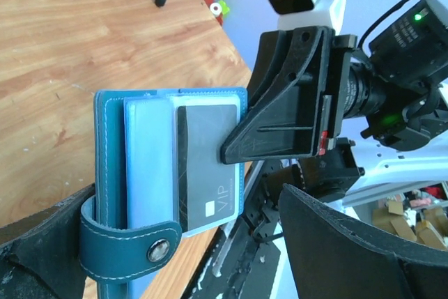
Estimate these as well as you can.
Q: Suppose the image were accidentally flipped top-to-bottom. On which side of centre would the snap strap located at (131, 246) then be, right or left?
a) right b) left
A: b
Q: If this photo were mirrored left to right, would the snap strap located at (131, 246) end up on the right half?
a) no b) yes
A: b
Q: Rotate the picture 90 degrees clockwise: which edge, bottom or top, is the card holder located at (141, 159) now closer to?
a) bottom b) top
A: b
